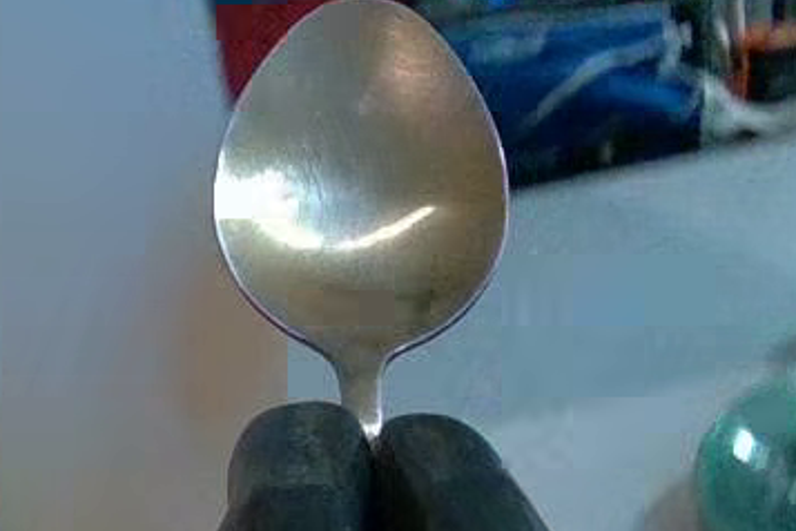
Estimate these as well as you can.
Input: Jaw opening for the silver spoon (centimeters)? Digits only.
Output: 4.5
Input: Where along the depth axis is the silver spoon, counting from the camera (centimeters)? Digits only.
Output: 13.1
